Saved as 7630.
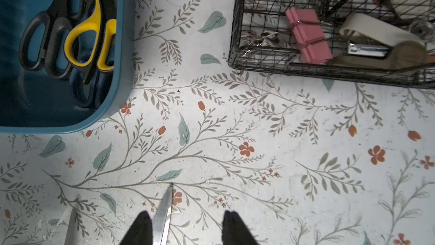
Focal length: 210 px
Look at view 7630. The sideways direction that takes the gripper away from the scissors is right.
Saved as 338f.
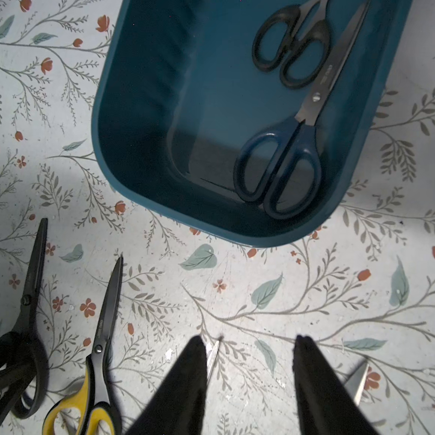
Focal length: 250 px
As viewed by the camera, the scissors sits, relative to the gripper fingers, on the right.
